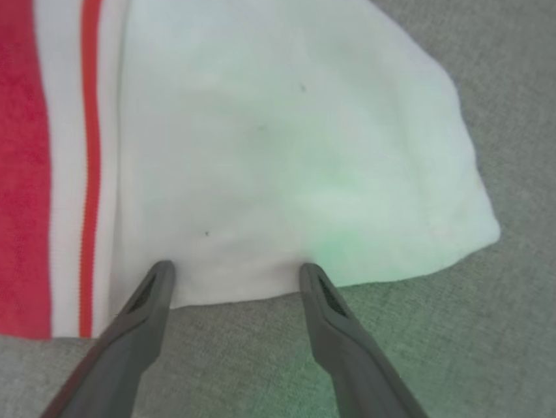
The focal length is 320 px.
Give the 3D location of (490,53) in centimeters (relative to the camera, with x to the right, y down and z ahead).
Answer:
(7.5, -5.5, 12.4)

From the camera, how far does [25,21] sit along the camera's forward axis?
85 millimetres

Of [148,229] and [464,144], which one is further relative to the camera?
[464,144]

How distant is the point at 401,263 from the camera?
108 millimetres

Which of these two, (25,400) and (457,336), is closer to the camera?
(25,400)

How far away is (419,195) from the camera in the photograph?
0.109 meters

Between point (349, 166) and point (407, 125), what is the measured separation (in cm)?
2.4

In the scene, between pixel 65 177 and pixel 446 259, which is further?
pixel 446 259

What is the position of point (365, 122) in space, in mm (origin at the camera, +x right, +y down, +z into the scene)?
(27, -27, 106)

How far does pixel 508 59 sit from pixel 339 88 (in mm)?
69

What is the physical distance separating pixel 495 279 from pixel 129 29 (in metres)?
0.142

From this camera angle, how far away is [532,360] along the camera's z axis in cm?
12.2

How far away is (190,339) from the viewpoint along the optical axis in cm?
9.2

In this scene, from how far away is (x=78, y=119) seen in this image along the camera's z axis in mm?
89

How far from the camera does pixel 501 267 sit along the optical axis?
0.119 m

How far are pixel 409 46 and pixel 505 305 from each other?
9.3cm

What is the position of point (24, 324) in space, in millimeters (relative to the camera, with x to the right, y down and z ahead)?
(-73, 34, 83)

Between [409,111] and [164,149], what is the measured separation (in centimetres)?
7.8

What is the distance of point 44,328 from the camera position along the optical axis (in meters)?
0.084

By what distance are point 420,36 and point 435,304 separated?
90 mm

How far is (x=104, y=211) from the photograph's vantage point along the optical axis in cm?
9.0
